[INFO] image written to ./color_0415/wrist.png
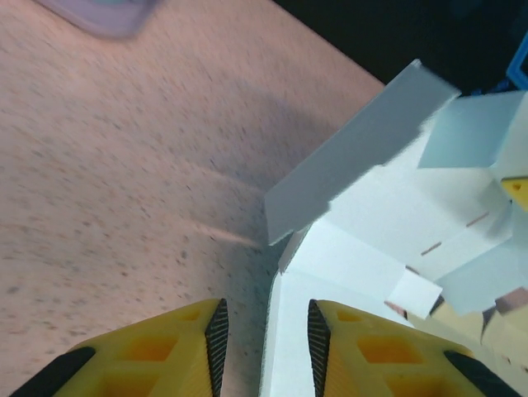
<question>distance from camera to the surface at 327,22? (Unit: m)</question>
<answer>0.491</answer>
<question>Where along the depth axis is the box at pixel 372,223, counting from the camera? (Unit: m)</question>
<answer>0.246</answer>
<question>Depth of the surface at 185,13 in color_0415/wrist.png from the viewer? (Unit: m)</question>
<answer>0.335</answer>
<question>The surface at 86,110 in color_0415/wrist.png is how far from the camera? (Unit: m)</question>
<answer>0.226</answer>
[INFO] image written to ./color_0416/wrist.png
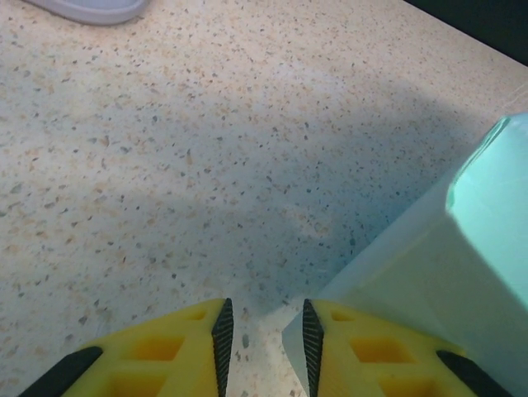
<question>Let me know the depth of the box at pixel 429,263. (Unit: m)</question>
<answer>0.065</answer>
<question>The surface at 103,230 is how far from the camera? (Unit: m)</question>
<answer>0.135</answer>
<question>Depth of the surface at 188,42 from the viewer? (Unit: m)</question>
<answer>0.209</answer>
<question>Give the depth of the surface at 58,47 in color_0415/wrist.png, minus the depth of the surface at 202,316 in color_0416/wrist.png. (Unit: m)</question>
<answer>0.155</answer>
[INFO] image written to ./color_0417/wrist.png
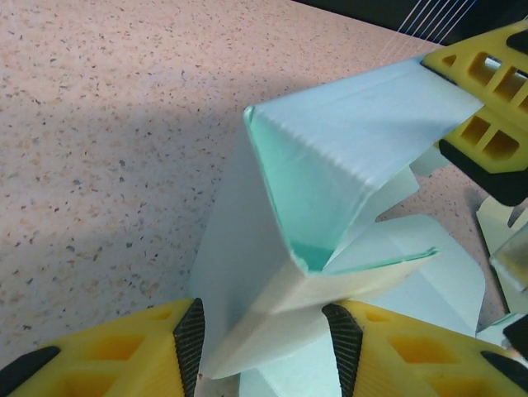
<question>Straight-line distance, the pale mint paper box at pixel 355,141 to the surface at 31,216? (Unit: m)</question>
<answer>0.153</answer>
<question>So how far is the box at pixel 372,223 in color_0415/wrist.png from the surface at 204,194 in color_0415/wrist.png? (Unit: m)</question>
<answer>0.132</answer>
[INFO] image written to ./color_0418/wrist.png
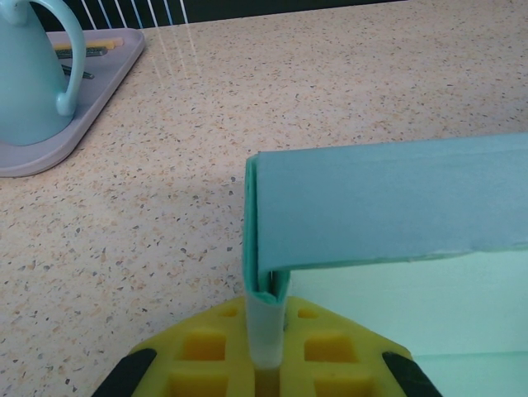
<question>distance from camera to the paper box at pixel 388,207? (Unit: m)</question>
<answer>0.057</answer>
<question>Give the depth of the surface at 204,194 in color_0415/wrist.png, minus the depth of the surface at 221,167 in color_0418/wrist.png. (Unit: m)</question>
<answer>0.037</answer>
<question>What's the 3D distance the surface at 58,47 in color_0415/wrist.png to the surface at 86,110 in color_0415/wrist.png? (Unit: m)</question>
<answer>0.055</answer>
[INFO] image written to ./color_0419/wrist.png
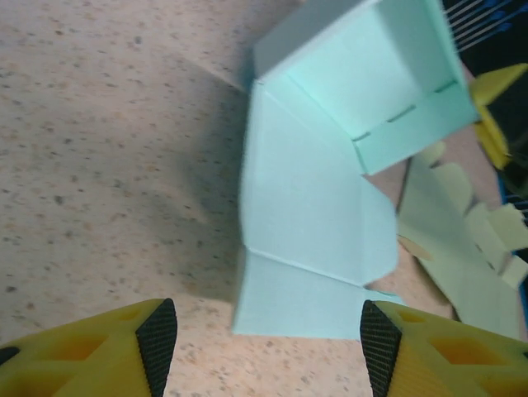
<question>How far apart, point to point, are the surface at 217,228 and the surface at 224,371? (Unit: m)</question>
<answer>0.079</answer>
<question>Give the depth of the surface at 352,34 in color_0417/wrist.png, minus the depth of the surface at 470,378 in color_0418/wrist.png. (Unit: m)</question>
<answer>0.308</answer>
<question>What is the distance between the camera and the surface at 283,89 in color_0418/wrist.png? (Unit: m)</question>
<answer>0.273</answer>
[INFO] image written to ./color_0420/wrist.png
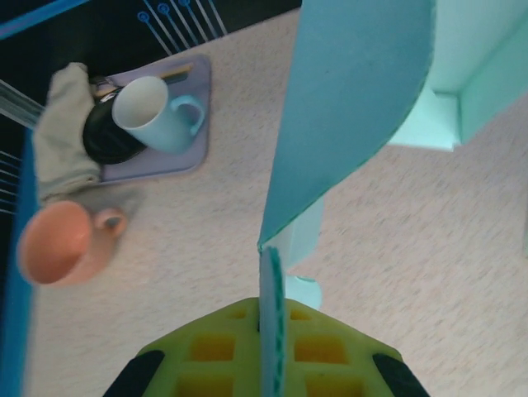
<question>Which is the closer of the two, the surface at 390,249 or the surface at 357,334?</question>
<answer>surface at 357,334</answer>
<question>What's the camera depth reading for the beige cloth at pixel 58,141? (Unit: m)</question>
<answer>0.547</answer>
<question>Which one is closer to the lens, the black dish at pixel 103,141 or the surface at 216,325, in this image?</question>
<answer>surface at 216,325</answer>
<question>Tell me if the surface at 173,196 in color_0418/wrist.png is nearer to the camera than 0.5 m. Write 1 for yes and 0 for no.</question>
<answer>1</answer>
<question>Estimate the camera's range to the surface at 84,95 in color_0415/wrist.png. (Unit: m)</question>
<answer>0.230</answer>
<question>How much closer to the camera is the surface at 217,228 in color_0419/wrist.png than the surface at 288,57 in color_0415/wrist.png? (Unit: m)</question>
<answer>0.228</answer>
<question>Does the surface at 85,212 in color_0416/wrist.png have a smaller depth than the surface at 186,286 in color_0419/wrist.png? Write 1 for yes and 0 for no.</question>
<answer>1</answer>
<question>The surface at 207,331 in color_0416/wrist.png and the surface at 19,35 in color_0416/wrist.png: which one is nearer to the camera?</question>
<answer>surface at 207,331 in color_0416/wrist.png</answer>
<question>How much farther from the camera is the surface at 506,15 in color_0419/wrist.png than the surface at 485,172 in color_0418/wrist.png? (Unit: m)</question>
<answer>0.531</answer>
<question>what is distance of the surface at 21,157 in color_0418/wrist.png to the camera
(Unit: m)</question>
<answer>0.237</answer>
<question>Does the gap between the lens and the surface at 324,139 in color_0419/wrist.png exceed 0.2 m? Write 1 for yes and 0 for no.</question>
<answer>1</answer>
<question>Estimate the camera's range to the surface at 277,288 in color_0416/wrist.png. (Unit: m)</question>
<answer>0.155</answer>
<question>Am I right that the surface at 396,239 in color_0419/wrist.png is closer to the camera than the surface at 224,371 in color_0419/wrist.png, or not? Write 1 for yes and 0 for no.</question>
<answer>0</answer>
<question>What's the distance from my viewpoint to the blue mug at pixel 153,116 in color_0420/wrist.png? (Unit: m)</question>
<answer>0.448</answer>
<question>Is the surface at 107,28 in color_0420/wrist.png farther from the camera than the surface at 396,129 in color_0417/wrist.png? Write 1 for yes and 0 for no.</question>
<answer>1</answer>
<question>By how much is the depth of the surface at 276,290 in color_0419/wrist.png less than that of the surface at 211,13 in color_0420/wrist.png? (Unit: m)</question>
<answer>0.346</answer>
